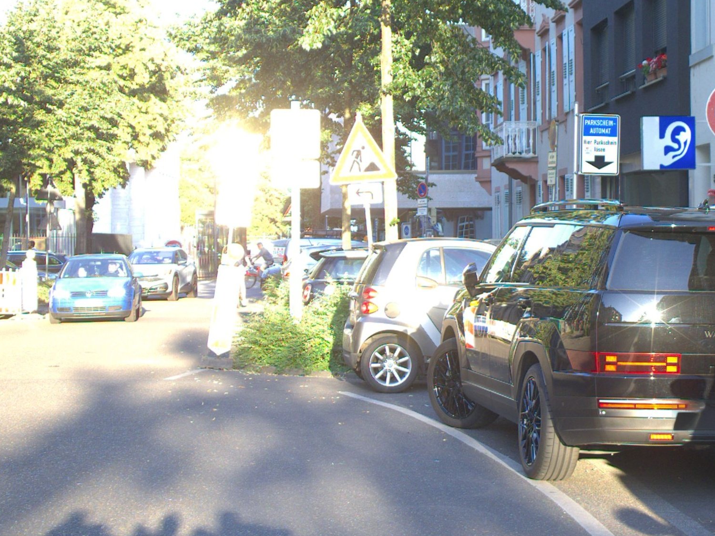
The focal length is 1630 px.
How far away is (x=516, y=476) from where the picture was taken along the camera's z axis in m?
10.5

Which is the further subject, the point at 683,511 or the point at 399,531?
the point at 683,511

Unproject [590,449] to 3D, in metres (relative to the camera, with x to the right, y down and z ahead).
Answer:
(1.38, 1.07, 9.67)

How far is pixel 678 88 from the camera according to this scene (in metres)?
27.4

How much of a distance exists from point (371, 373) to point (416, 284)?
1570mm

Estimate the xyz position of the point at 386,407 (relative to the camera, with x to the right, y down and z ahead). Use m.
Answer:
(0.27, 1.25, 14.79)

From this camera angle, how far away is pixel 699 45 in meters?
26.4

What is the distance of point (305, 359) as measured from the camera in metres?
19.2

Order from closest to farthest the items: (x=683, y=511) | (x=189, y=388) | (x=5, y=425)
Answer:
(x=683, y=511)
(x=5, y=425)
(x=189, y=388)

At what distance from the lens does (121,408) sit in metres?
14.6

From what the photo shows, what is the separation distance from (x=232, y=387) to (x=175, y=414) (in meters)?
2.77

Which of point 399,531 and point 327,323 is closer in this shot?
point 399,531

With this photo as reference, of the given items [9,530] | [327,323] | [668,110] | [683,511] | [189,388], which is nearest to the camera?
[9,530]

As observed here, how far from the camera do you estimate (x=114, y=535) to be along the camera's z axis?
8.45 meters

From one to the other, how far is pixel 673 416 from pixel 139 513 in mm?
3054

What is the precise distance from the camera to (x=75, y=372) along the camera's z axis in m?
19.0

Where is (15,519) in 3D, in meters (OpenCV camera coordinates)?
(-1.87, 1.36, 8.97)

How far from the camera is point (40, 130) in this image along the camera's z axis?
4573cm

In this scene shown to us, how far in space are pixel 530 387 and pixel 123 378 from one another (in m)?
8.79

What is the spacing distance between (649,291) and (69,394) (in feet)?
26.8

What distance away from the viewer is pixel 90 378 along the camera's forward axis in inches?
718

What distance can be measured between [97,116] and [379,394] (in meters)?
31.4

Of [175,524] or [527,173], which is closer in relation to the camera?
[175,524]
